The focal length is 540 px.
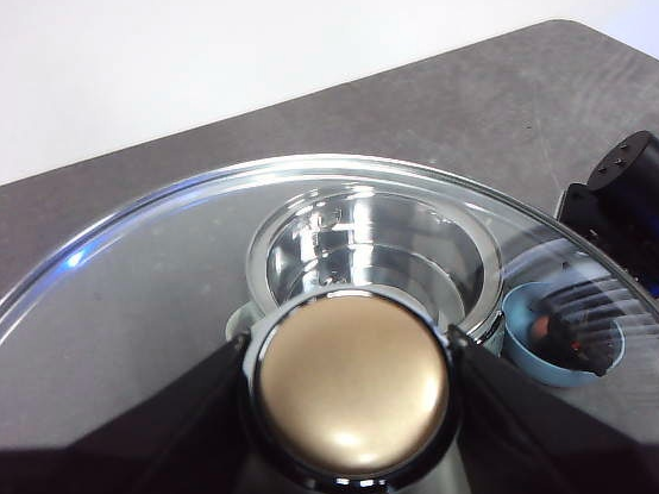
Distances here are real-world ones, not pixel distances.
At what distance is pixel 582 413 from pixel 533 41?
1.129 m

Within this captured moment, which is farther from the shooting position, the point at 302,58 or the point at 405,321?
the point at 302,58

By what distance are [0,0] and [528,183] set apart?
0.730 m

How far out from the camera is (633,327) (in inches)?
8.03

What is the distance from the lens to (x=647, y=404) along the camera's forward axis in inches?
19.95

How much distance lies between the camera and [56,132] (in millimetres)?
821

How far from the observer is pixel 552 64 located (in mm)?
990

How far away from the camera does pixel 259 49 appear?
88.0 cm

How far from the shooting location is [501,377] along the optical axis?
10.1 cm

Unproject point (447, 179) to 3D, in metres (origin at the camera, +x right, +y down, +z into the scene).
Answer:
(0.051, -0.029, 0.228)

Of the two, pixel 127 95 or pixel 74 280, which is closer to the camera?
pixel 74 280

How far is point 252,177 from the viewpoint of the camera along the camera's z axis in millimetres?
220

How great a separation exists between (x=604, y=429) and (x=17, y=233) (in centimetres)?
81.5

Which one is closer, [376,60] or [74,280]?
[74,280]

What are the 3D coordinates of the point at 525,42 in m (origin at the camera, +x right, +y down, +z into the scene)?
(0.390, -0.409, 1.059)

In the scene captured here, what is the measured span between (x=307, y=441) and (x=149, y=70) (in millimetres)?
830

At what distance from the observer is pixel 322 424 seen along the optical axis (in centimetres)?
9.8
